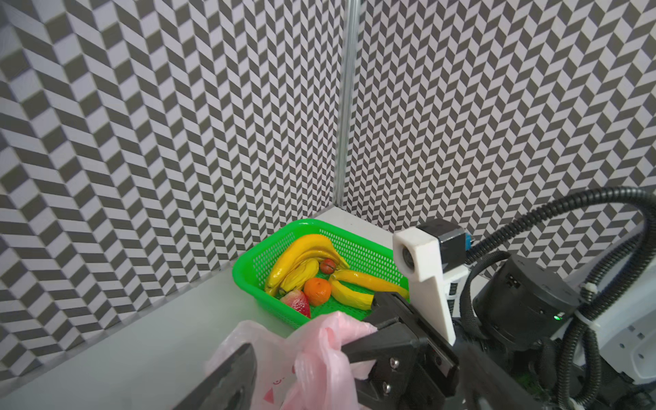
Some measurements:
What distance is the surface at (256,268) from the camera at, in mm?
498
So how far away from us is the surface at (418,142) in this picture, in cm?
67.1
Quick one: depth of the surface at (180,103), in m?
0.416
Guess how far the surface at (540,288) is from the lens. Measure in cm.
18.3
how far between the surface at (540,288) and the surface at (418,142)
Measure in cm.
55.8
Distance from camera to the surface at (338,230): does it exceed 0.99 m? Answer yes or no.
no
